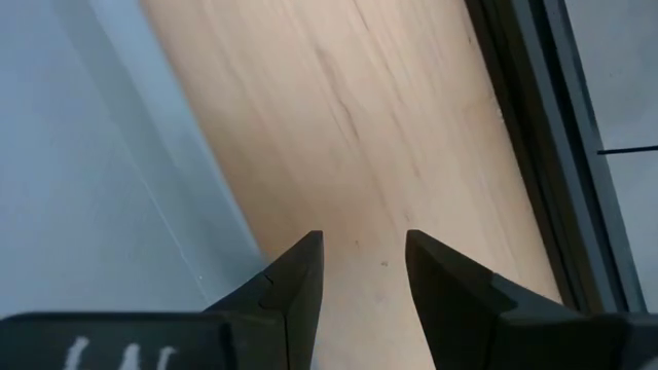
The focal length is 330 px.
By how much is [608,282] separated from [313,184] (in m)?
0.136

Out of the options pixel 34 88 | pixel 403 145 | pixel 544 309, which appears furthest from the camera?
pixel 403 145

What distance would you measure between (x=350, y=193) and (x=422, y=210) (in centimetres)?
3.2

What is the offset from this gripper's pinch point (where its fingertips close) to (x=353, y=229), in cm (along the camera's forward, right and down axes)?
(1.7, -0.2, -0.2)

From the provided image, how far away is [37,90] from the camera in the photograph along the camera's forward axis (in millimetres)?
93

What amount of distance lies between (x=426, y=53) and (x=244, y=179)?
0.275 feet

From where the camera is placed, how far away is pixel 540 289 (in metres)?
0.156

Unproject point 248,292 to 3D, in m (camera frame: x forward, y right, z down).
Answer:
(0.065, -0.016, 0.021)

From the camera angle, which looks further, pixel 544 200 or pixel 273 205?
pixel 544 200

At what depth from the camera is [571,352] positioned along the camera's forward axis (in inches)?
1.62

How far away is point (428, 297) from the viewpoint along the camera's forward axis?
0.281ft

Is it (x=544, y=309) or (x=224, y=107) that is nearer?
(x=544, y=309)

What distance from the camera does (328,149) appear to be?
0.395ft

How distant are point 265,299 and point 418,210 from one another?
0.284 ft

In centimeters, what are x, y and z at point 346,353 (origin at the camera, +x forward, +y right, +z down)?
(13.0, 0.6, 6.6)

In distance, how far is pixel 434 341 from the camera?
83mm

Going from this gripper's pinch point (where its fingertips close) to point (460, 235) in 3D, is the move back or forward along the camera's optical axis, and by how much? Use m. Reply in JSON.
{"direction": "forward", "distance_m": 0.031}

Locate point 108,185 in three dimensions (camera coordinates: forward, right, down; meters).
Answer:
(0.100, -0.067, 0.000)

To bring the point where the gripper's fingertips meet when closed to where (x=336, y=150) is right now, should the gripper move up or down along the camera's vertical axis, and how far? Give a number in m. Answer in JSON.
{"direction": "up", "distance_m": 0.032}

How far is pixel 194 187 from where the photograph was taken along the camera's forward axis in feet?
0.353

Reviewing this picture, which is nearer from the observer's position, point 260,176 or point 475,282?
point 475,282

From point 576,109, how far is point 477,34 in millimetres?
48

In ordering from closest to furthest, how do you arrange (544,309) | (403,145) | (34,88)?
(544,309), (34,88), (403,145)

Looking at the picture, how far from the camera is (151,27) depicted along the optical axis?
101 millimetres

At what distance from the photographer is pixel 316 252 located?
8.8cm

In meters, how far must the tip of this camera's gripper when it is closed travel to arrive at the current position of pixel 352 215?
0.018

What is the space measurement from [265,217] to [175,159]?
0.035 m
